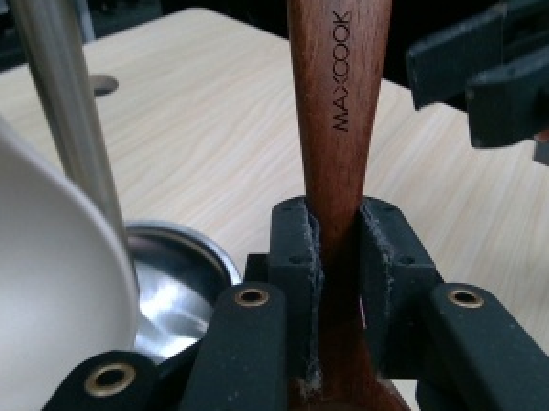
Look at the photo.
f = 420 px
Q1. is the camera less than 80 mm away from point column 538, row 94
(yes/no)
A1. no

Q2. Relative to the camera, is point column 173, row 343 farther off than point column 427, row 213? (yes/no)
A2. no

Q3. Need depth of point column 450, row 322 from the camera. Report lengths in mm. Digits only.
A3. 61

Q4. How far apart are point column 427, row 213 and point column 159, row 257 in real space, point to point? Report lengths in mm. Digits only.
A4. 222

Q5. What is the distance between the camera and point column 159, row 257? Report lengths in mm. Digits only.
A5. 294

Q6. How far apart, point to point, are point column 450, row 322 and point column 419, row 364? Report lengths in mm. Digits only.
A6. 20

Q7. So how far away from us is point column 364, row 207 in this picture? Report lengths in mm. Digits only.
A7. 90

